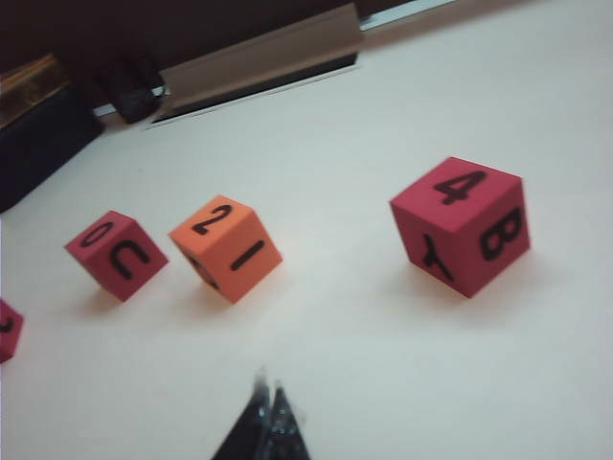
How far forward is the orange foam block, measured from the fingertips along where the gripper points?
Approx. 0.185 m.
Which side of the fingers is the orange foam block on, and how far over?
Left by 0.053 m.
